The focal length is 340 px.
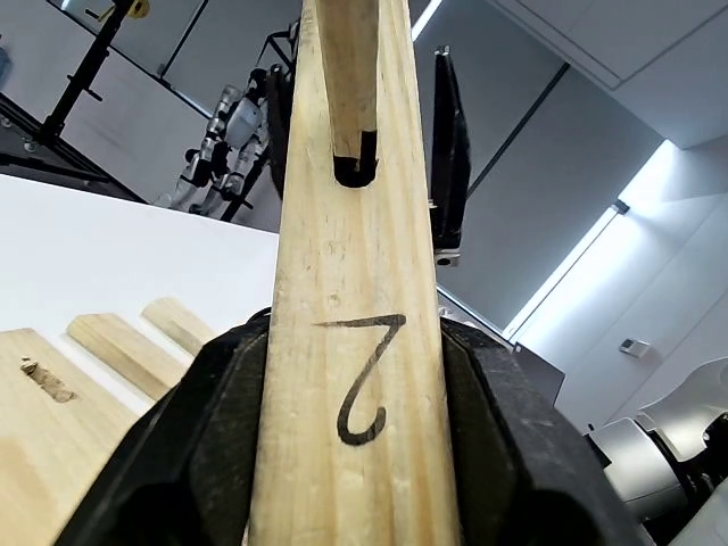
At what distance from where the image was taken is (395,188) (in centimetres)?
9.8

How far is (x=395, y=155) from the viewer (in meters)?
0.10

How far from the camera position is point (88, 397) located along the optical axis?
0.23 metres

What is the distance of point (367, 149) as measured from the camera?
9.4 cm

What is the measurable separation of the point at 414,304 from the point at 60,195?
61.6 cm

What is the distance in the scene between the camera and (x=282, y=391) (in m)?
0.07

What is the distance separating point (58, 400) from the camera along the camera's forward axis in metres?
0.21

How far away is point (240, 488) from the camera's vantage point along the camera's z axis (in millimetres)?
64

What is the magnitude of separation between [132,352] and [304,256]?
0.921 feet

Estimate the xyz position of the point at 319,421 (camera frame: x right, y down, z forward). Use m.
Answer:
(-0.009, 0.025, 0.071)

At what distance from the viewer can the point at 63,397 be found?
218 mm

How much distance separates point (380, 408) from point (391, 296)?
0.03m

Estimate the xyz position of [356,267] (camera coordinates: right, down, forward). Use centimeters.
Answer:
(-0.2, -0.8, 8.7)

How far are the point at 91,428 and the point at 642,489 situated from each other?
36.2cm

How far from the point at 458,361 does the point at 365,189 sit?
0.05 metres

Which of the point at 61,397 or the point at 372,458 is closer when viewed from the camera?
the point at 372,458

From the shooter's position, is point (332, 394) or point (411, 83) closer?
point (332, 394)

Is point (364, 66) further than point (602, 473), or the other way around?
point (364, 66)

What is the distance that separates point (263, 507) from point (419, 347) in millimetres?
44

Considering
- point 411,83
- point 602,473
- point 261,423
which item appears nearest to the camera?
point 602,473

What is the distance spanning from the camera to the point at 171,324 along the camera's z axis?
0.38 meters

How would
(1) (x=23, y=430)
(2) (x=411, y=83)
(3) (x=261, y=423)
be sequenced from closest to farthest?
(3) (x=261, y=423)
(2) (x=411, y=83)
(1) (x=23, y=430)

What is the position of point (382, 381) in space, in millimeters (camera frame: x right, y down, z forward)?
(4, 18, 75)
